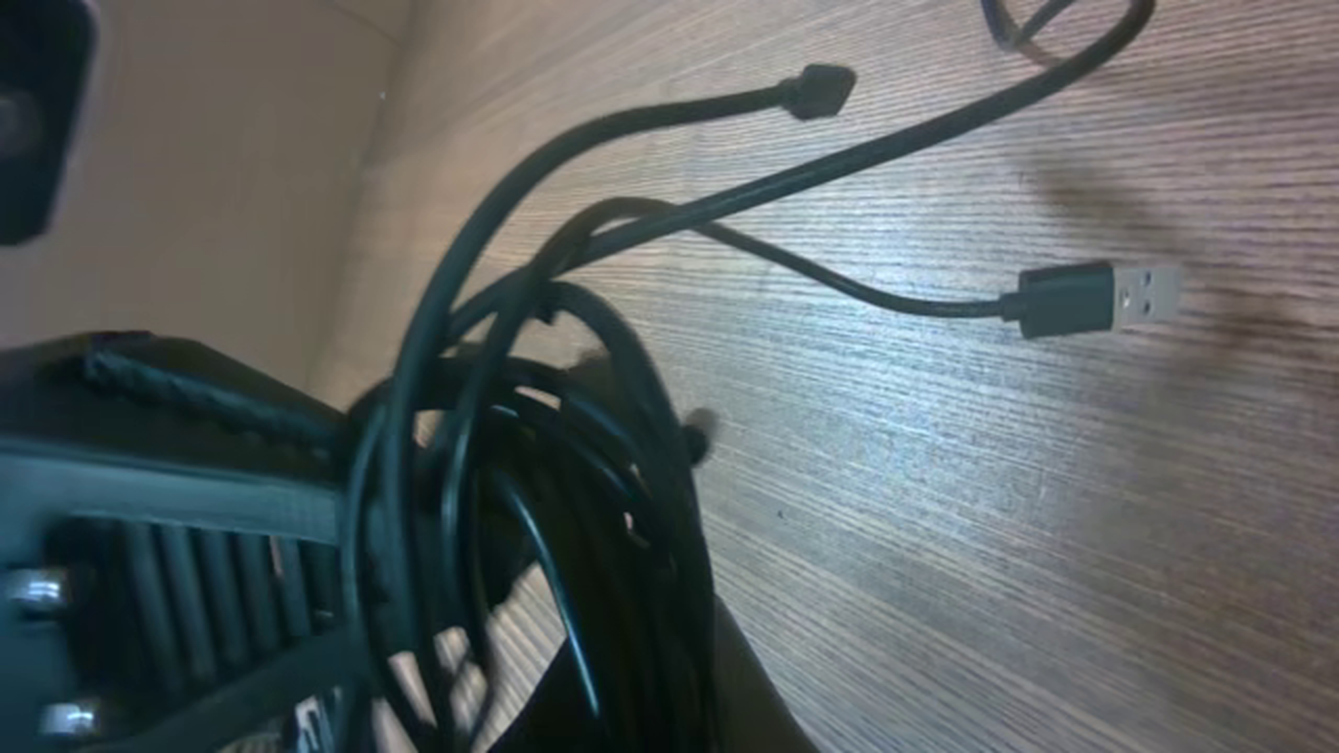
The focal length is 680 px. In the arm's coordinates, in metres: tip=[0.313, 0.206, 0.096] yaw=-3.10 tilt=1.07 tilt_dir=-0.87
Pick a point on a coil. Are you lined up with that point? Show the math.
Coil: pixel (524, 450)
Spot straight below the gripper: (999, 621)
Error right in the image ≈ -0.007 m
Error up in the image ≈ 0.023 m
Image right, in the arm's axes = (cos(yaw), sin(yaw)) = (cos(-3.10), sin(-3.10)) = (-0.999, -0.042)
Image up, in the arm's axes = (-sin(yaw), cos(yaw)) = (0.042, -0.999)
Move = error right * image right + error up * image up = -0.007 * (-0.999, -0.042) + 0.023 * (0.042, -0.999) = (0.008, -0.023) m
Goal = tip + move = (0.313, 0.206) + (0.008, -0.023) = (0.321, 0.183) m
Distance to move = sqrt(0.008^2 + (-0.023)^2) = 0.024 m
Lined up (within 0.02 m)? 0.024 >= 0.02, so no
